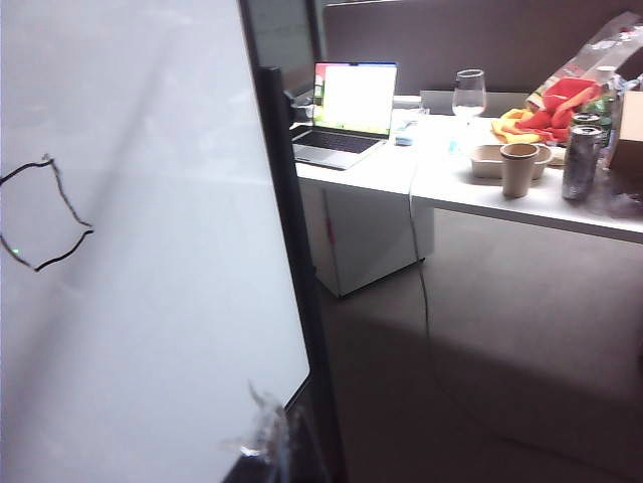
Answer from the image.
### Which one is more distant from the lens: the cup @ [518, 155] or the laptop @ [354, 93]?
The laptop

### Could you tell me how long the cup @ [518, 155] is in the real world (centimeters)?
11.5 cm

